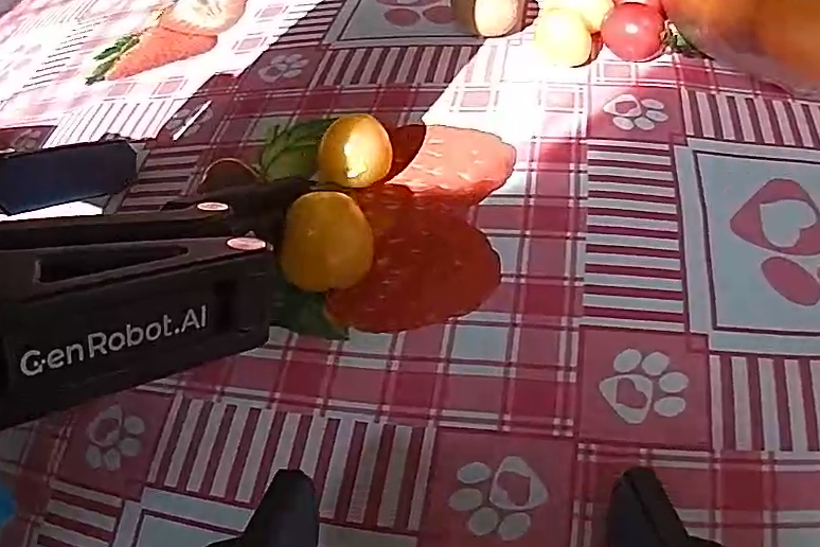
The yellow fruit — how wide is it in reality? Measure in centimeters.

~2.3 centimetres

